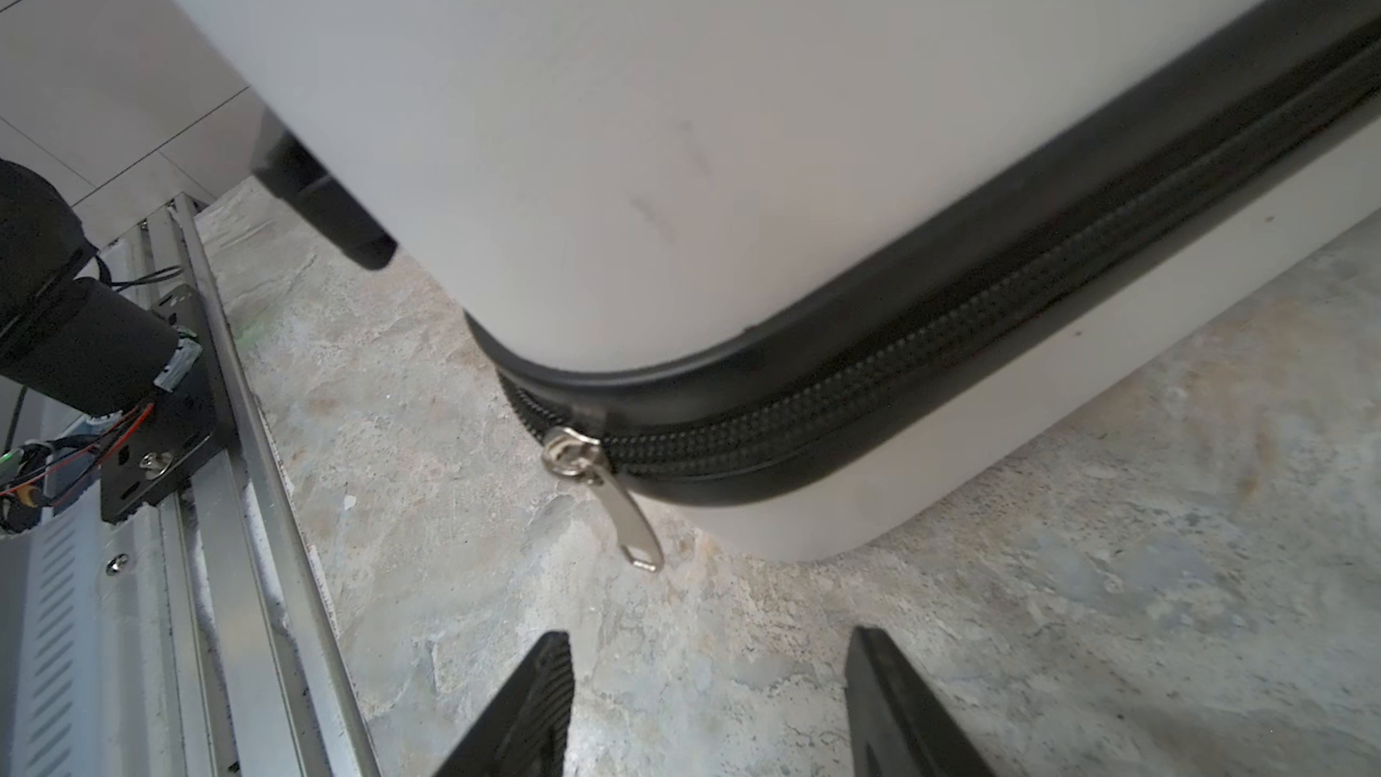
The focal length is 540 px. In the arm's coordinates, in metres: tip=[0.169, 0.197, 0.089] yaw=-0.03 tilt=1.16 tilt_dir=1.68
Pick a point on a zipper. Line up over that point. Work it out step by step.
Zipper: pixel (924, 365)
Spot straight below the gripper: (802, 706)
Error right in the image ≈ 0.042 m
Error up in the image ≈ 0.034 m
Image right, in the arm's axes = (cos(yaw), sin(yaw)) = (cos(-0.03), sin(-0.03)) = (1.000, -0.030)
Image up, in the arm's axes = (-sin(yaw), cos(yaw)) = (0.030, 1.000)
Move = error right × image right + error up × image up = 0.042 × (1.000, -0.030) + 0.034 × (0.030, 1.000) = (0.043, 0.033) m
New position = tip + move = (0.169, 0.197) + (0.043, 0.033) = (0.212, 0.230) m
Length of the move = √(0.043² + 0.033²) = 0.054 m
Lined up before the move (within 0.02 m)? 0.054 ≥ 0.02, so no
